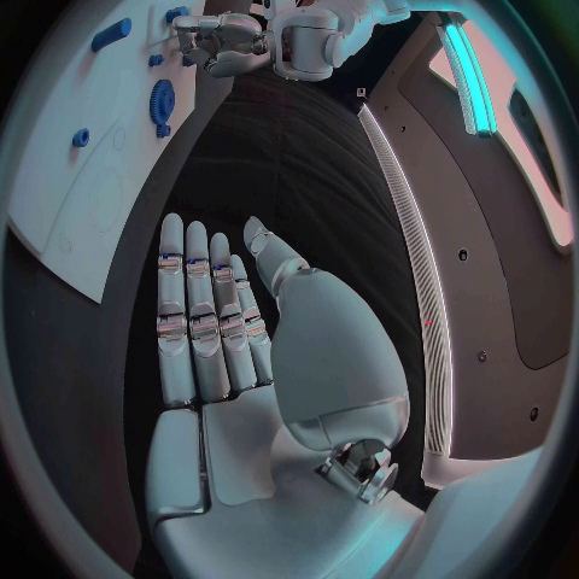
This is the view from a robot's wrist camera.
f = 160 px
The camera depth at the spot at pixel [174, 146] is twenty-five centimetres.
The camera depth at the spot at pixel [146, 259] is twenty-six centimetres.
The camera depth at the spot at pixel [177, 157] is twenty-eight centimetres.
The camera depth at the spot at pixel [146, 229] is twenty-four centimetres.
The camera depth at the spot at pixel [175, 167] is twenty-nine centimetres.
The distance from the spot at pixel [177, 157] to the spot at pixel [146, 229] is sixteen centimetres.
